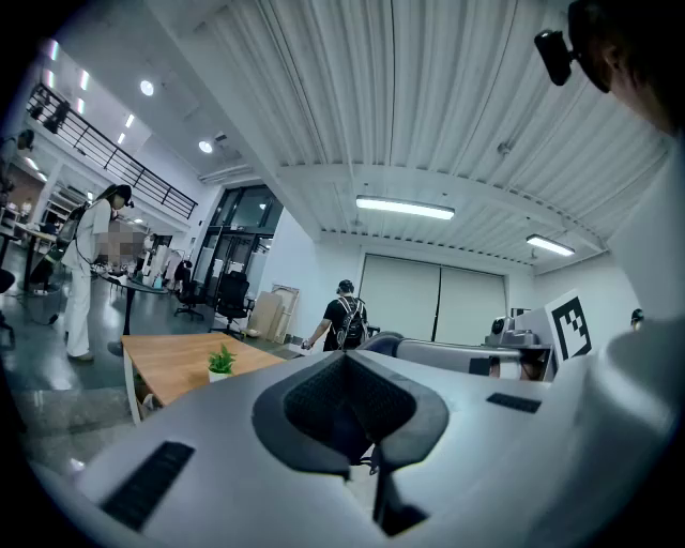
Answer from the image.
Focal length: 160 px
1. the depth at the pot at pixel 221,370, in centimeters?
64.7 centimeters
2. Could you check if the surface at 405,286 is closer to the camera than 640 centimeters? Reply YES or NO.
YES
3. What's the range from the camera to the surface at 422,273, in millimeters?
3536 millimeters
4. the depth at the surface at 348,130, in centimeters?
128.4 centimeters
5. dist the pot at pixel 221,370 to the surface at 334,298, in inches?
114.4 inches
